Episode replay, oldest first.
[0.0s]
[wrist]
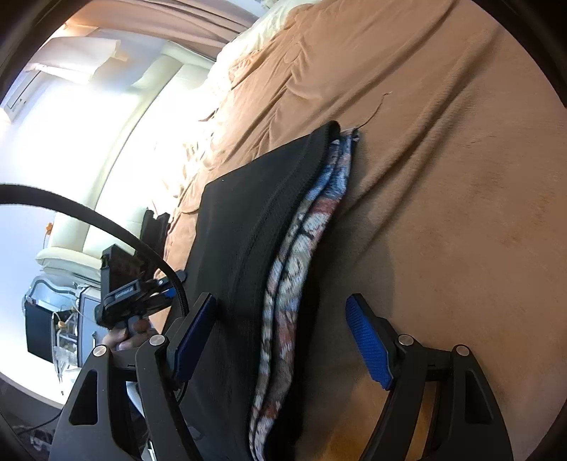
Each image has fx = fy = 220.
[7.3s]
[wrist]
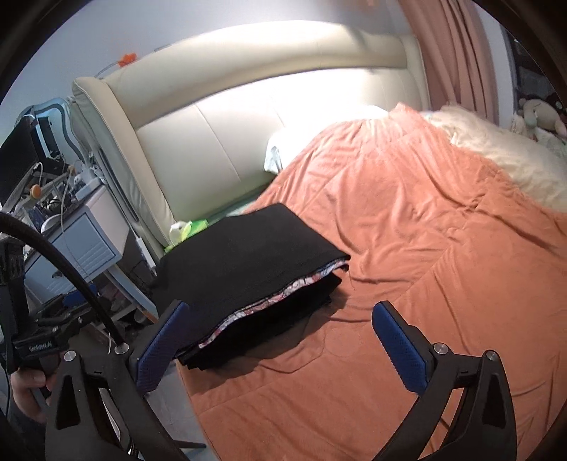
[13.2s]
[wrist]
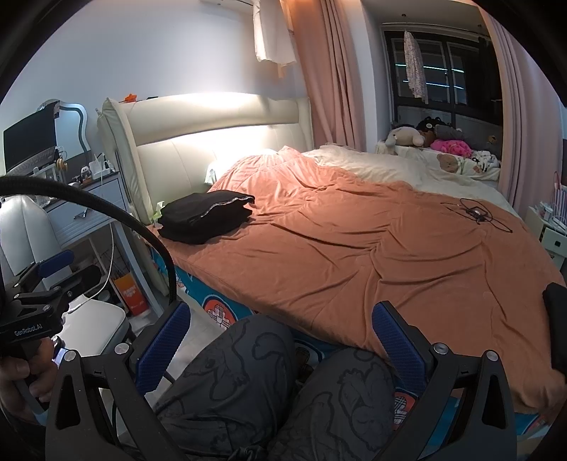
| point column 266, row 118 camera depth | 1551 mm |
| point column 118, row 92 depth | 844 mm |
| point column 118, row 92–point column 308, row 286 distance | 1469 mm |
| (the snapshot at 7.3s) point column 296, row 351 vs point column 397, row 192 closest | point column 296, row 351 |
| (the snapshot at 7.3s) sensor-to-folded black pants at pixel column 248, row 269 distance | 358 mm |
